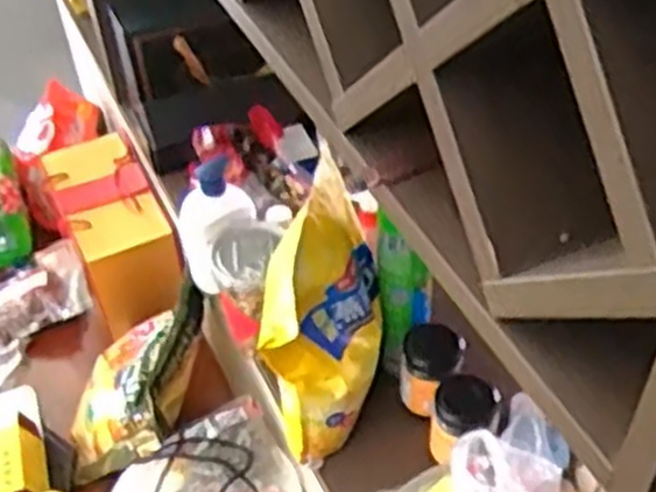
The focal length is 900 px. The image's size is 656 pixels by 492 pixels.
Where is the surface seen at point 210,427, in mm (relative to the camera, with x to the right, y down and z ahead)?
(-136, 211, 1031)

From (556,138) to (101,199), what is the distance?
41.10 inches

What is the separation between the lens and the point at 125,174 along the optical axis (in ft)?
4.456

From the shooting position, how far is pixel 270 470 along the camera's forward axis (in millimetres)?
1017

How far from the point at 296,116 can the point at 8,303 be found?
1.742ft

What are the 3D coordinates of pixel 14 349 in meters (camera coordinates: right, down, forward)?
(-0.480, 0.161, 1.383)

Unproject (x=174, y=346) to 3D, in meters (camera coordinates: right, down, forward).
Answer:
(-0.193, 0.129, 1.131)

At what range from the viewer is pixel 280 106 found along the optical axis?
1.357m

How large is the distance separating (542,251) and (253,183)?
0.765 m

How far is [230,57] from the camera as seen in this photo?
1302mm

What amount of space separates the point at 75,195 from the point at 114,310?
0.183 m

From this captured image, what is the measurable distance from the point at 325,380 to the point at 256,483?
0.194 metres

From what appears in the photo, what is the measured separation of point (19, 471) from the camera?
45.64 inches

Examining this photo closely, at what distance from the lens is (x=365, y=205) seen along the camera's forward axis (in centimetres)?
104.3

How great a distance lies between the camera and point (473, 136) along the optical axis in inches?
16.71

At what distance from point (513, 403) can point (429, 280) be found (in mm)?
176

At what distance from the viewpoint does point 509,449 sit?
793 millimetres

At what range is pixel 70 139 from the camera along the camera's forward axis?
154.0 centimetres
